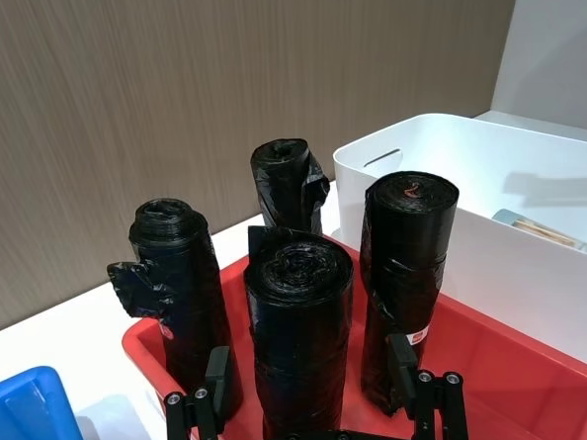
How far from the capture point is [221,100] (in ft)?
1.369

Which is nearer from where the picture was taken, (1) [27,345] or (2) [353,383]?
(2) [353,383]

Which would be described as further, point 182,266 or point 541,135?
point 541,135

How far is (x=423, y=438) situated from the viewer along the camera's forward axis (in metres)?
0.138

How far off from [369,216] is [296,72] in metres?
0.317

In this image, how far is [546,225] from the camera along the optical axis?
1.360 feet

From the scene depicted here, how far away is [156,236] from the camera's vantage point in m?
0.194

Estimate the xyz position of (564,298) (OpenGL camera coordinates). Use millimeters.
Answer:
(175, -50, -248)

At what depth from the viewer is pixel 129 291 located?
0.201 m

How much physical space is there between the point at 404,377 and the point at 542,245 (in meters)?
0.147

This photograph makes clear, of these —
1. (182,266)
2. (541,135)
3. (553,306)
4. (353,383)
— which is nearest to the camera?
(182,266)

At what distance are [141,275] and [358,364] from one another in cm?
18.4

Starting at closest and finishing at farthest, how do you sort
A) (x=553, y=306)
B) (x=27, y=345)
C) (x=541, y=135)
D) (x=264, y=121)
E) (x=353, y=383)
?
(x=553, y=306) < (x=353, y=383) < (x=27, y=345) < (x=541, y=135) < (x=264, y=121)

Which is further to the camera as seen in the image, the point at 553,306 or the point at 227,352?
the point at 553,306

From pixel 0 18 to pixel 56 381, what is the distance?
256 millimetres

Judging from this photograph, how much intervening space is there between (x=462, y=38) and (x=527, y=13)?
16.9 centimetres

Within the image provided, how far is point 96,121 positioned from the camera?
1.133 ft

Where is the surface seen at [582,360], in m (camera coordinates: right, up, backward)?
(0.193, -0.094, -0.256)

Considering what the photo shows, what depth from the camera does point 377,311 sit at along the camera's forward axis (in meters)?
0.226

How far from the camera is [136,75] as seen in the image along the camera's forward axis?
0.353 meters

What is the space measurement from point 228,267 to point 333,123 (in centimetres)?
30.5

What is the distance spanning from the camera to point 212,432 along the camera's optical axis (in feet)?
0.479

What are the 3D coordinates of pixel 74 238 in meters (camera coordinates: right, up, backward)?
(-0.210, -0.018, -0.372)
